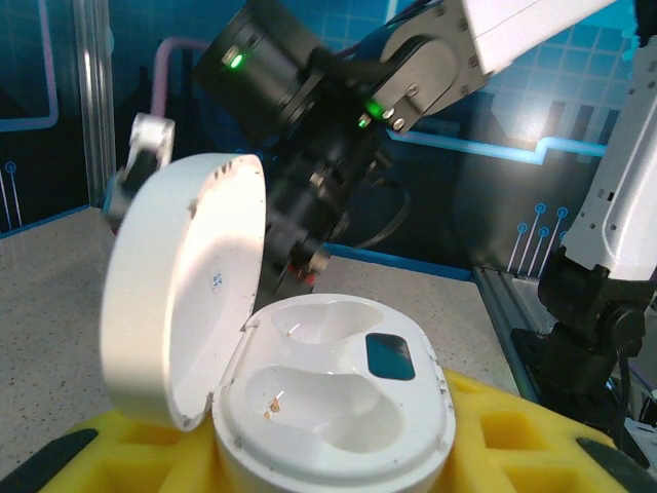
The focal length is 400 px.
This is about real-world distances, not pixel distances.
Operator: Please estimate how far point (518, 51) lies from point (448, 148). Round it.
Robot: Around 42 cm.
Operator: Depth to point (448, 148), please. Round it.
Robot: Around 67 cm.
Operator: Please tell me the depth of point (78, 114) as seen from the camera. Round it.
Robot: Around 71 cm.
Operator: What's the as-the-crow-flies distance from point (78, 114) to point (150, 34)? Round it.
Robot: Around 19 cm.
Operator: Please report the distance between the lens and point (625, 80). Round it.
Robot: Around 60 cm.
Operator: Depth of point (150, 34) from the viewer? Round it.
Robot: Around 68 cm.
